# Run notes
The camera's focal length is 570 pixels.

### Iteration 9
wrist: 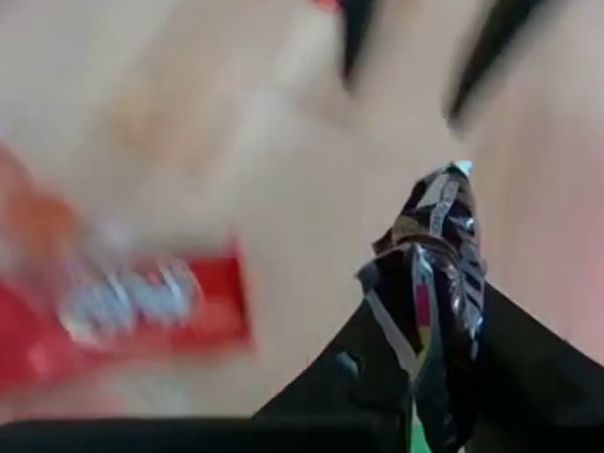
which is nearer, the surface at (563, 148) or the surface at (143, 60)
the surface at (143, 60)

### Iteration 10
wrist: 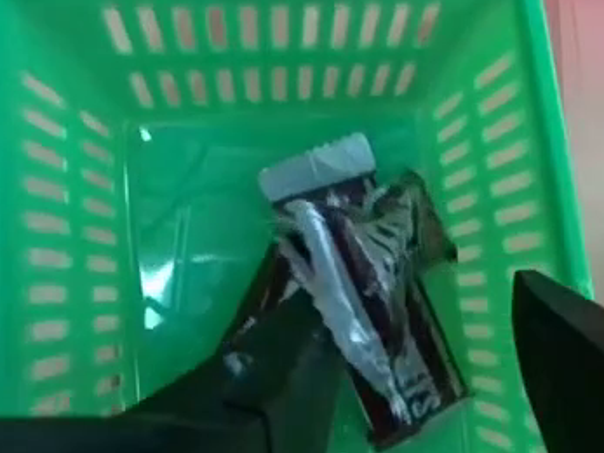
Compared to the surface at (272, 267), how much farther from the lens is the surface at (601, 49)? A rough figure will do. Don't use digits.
three centimetres
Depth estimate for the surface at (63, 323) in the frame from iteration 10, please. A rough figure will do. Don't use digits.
twelve centimetres
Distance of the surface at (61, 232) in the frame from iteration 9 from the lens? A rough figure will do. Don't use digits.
eighteen centimetres
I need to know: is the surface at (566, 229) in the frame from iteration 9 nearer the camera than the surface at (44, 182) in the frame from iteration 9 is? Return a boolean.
false
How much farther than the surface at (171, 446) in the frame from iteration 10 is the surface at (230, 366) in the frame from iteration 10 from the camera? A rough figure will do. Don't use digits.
three centimetres
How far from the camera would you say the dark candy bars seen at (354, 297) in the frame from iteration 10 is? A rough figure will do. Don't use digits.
fourteen centimetres
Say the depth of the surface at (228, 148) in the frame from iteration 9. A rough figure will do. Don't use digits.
twenty-one centimetres
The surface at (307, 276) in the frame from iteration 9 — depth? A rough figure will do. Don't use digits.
twenty centimetres
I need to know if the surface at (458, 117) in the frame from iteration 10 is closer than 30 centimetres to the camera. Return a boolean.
true
